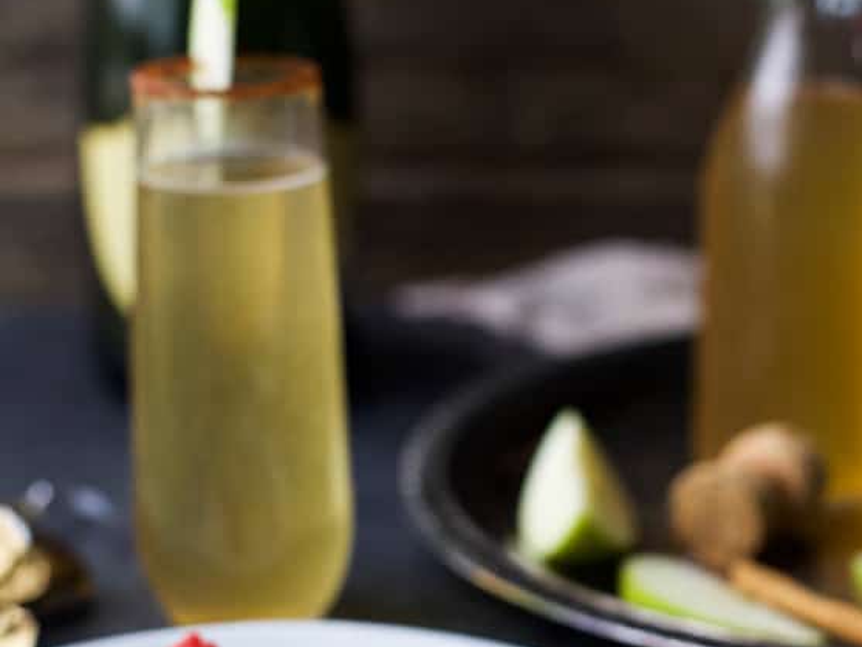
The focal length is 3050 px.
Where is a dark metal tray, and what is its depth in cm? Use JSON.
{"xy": [647, 454], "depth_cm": 97.3}
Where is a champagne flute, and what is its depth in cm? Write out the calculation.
Location: (240, 345)
Endpoints: (240, 58), (249, 615)
Span in pixels = √((249 - 240)² + (615 - 58)²) = 557 px
True span ≈ 14.8 cm
Distance = focal length × true span / span in pixels = 3050 × 14.8 / 557 = 81.0 cm
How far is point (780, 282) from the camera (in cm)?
93.6
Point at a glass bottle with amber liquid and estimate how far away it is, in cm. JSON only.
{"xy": [813, 192], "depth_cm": 92.7}
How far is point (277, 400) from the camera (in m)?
0.813
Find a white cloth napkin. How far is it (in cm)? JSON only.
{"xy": [644, 296], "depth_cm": 121.3}
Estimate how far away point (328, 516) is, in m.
0.832
